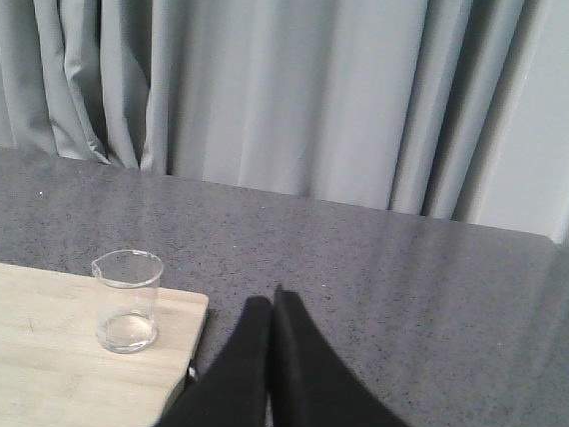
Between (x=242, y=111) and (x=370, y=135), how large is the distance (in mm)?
192

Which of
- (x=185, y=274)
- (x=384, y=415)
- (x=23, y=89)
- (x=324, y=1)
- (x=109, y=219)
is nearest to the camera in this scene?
(x=384, y=415)

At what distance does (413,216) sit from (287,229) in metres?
0.218

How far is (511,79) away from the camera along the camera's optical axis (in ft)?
2.231

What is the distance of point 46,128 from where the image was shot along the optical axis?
2.436ft

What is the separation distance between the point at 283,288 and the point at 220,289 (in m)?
0.065

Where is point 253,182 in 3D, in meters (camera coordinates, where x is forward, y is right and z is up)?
(0.748, -0.048, 0.048)

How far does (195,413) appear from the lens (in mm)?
70

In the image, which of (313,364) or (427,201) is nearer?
(313,364)

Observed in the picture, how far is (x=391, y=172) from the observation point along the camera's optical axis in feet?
2.389

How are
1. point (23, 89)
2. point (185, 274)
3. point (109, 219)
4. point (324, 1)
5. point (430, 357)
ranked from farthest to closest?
point (23, 89)
point (324, 1)
point (109, 219)
point (185, 274)
point (430, 357)

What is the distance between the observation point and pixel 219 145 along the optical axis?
0.751 metres

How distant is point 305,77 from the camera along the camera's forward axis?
69.0 centimetres

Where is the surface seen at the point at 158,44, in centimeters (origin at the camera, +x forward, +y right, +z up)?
(66.3, -17.3, 23.1)

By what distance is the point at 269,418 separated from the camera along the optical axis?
0.233 metres

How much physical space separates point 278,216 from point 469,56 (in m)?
0.345

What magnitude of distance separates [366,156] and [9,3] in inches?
21.05

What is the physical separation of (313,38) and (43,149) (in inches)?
17.43

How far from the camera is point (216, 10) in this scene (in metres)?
0.681

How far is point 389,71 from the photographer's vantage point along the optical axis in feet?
2.190

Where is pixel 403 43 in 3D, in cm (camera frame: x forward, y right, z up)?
(64.9, 15.9, 22.6)

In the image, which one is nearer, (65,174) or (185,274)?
(185,274)
